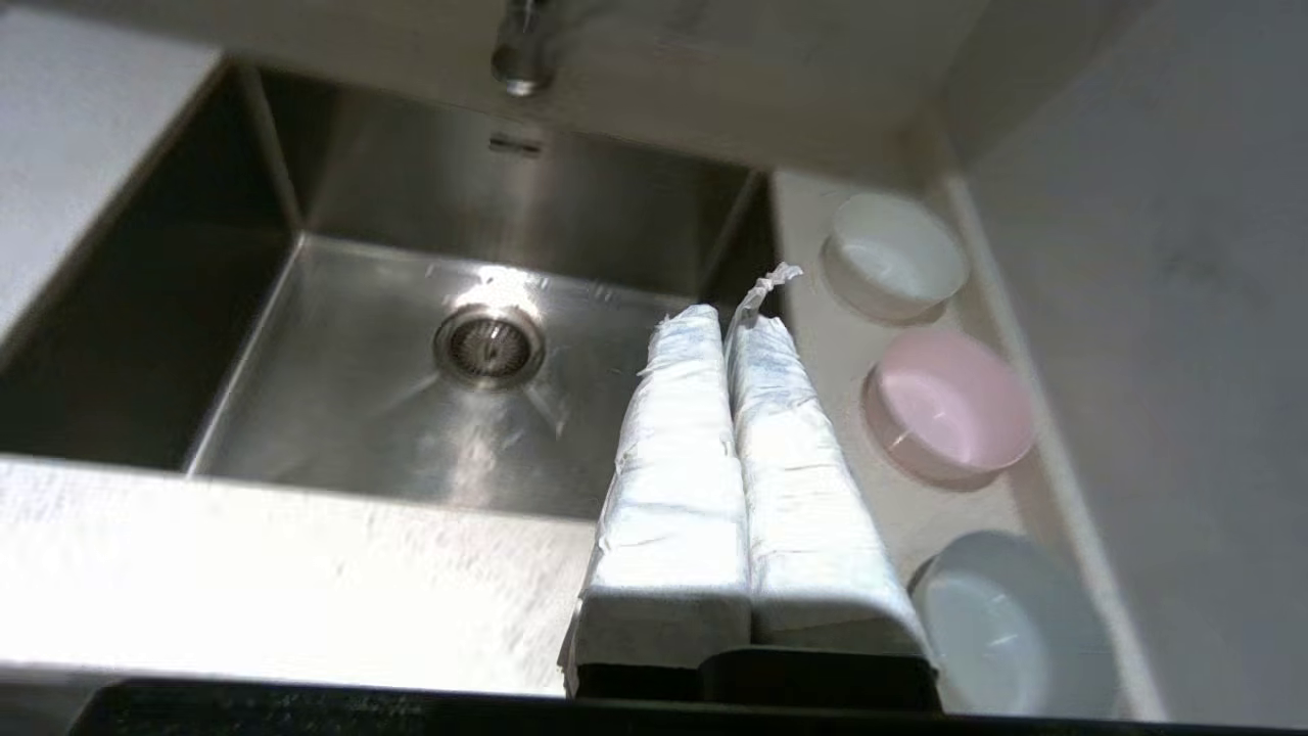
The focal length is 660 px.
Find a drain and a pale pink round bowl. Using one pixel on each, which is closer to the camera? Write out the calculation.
Drain: pixel (487, 346), depth ≈ 71.0 cm
Pale pink round bowl: pixel (946, 405), depth ≈ 51.5 cm
Compare the depths: 51.5 < 71.0
Closer to the camera: pale pink round bowl
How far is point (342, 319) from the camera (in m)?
0.69
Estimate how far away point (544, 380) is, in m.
0.70
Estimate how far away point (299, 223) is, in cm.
70.2
